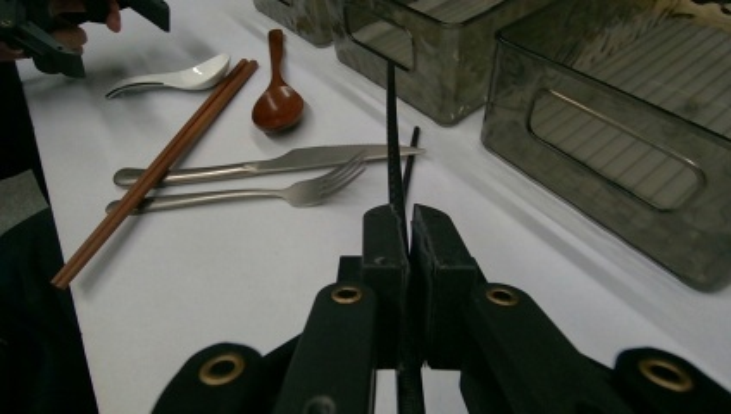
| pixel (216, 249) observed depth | 231 mm |
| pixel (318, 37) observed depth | 364 mm |
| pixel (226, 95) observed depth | 326 mm |
